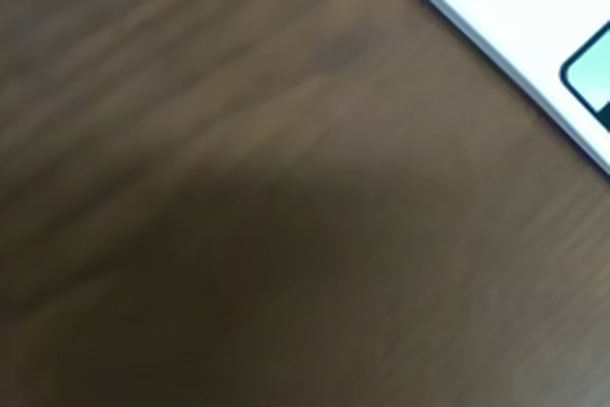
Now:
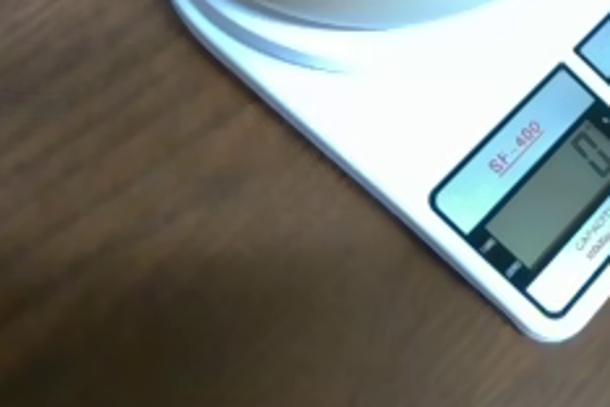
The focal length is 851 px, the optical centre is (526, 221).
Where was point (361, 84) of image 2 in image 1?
out of view
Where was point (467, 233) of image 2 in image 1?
[598, 110]
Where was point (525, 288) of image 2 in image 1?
out of view
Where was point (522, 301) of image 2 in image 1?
out of view
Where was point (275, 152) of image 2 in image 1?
[398, 18]
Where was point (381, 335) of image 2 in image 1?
[502, 212]
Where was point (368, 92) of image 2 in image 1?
out of view
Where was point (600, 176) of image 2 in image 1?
out of view
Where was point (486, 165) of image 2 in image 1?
out of view
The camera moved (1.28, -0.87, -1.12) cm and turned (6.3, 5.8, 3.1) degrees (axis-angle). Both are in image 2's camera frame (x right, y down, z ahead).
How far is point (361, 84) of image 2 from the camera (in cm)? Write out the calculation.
In image 1: out of view, so can't triangulate
Depth ~ 26.7 cm
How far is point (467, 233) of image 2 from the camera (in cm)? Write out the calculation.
In image 1: (598, 110)
Lens distortion: small
With the camera's turn undone = (598, 110) rotated by (-6.3, -5.8, -3.1) degrees = (508, 203)
Parallax in x = 508 - 467 = 41 px
Pixels from centre = 508 - 526 = -18 px
Depth = (focal length * move right - pixels from centre * move ahead) / parallax = (851 * 1.28 - (-18) * (-1.12)) / 41 = (1089.28 - 20.16) / 41 = 1069.12 / 41 = 26.1 cm
